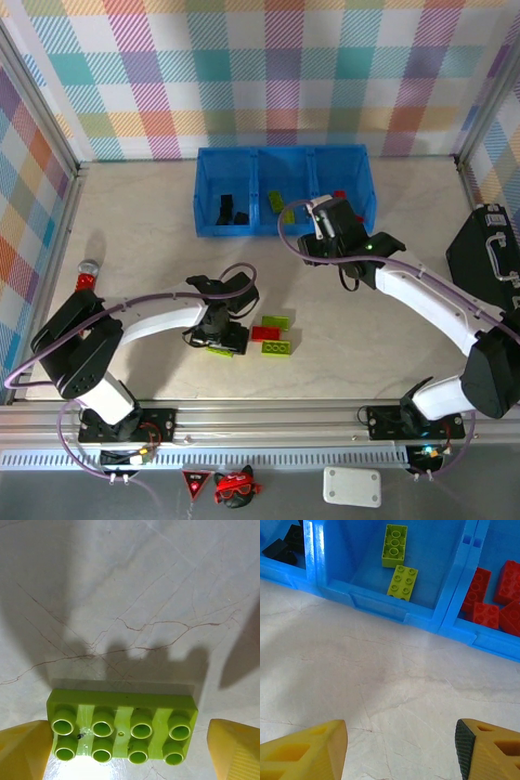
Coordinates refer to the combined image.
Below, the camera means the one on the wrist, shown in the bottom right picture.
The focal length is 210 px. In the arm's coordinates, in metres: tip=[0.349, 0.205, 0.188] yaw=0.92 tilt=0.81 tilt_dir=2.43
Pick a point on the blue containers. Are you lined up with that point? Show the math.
Blue containers: pixel (380, 606)
Spot straight below the gripper: (393, 729)
Error right in the picture ≈ -0.018 m
Error up in the picture ≈ 0.136 m
Picture right, in the arm's axes = (cos(yaw), sin(yaw)) = (cos(0.92), sin(0.92)) = (0.606, 0.796)
Picture up, in the arm's axes = (-sin(yaw), cos(yaw)) = (-0.796, 0.606)
Move = error right * picture right + error up * picture up = -0.018 * (0.606, 0.796) + 0.136 * (-0.796, 0.606) = (-0.119, 0.068) m
Target = tip + move = (0.349, 0.205) + (-0.119, 0.068) = (0.230, 0.273) m
Length of the move = sqrt((-0.119)^2 + 0.068^2) = 0.137 m
Lined up (within 0.02 m)? 0.137 >= 0.02, so no
